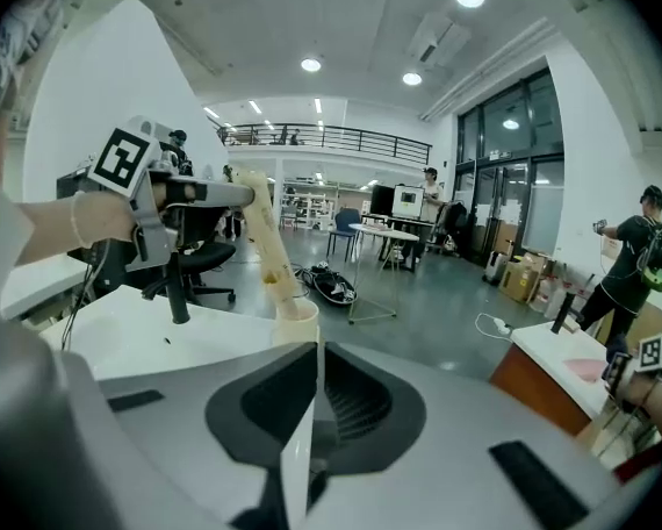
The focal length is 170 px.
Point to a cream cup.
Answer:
(299, 324)

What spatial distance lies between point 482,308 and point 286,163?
6467 mm

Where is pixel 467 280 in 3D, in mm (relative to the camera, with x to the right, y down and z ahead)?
(2200, 268, 2445)

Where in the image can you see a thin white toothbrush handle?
(300, 455)

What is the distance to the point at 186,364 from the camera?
26.3cm

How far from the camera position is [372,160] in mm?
5179

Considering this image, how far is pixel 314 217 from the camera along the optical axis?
241.68 inches

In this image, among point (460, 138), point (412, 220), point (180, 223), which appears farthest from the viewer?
point (460, 138)

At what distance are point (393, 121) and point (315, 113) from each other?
9.653ft

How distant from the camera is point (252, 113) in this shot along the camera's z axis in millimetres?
5150

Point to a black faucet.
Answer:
(173, 294)

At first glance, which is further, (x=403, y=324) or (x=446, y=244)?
(x=446, y=244)

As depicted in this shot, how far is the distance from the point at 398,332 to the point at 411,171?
580.7 cm

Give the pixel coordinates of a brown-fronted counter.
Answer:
[549, 394]

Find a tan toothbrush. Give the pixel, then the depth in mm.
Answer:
(264, 245), 244 mm

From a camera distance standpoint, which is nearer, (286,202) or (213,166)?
(213,166)

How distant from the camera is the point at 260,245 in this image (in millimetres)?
243

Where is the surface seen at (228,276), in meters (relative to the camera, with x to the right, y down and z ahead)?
(-1.094, 0.124, 1.714)

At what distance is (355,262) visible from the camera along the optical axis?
2770 mm

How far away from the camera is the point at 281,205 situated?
5460mm

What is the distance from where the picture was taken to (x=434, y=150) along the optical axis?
4.726 metres

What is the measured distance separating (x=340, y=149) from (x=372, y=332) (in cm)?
567.2
